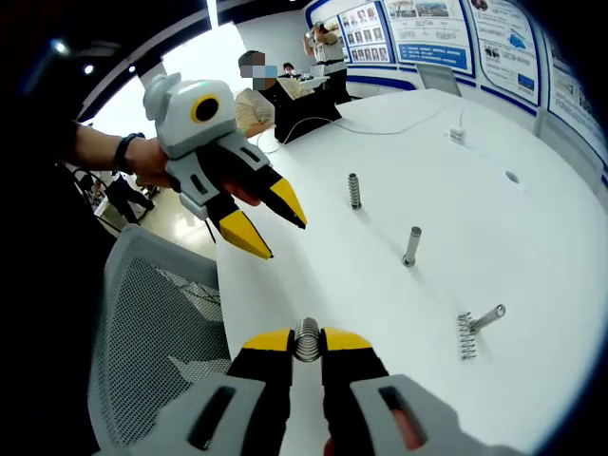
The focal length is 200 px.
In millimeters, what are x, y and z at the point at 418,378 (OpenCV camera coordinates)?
(108, 140, 135)

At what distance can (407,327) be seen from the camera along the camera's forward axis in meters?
0.174

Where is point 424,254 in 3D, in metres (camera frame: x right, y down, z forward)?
(0.145, 0.024, 0.220)

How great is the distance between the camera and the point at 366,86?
2614mm

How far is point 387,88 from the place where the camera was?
2260 mm

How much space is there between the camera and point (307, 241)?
0.283 m

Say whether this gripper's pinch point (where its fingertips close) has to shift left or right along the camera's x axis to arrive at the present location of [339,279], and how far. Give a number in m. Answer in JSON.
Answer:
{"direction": "right", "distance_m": 0.034}

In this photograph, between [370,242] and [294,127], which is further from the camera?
[294,127]

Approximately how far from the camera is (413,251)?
0.642 feet

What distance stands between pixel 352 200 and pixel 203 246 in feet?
5.417

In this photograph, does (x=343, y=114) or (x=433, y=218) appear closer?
(x=433, y=218)

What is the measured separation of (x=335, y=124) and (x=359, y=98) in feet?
10.982

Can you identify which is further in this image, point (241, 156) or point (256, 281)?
point (256, 281)

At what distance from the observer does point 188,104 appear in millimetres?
110

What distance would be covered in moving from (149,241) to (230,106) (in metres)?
0.213

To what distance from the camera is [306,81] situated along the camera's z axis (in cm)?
165.1

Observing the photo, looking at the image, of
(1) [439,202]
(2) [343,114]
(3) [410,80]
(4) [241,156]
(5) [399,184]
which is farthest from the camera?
(3) [410,80]

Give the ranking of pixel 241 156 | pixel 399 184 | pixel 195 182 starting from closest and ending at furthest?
1. pixel 195 182
2. pixel 241 156
3. pixel 399 184

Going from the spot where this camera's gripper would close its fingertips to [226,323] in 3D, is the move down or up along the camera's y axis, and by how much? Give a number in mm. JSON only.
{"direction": "down", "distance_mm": 55}

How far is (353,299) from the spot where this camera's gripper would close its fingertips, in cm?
9.8

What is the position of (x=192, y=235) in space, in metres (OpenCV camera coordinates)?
(-1.154, -0.001, 1.762)

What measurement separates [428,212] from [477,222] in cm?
8.4

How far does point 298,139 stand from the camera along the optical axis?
535 mm

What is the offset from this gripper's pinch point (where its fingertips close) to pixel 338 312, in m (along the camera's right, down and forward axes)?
(0.030, 0.023, 0.081)

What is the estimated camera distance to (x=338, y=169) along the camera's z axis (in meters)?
0.378

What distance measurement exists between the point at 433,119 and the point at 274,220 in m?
0.577

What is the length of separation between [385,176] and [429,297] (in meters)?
0.229
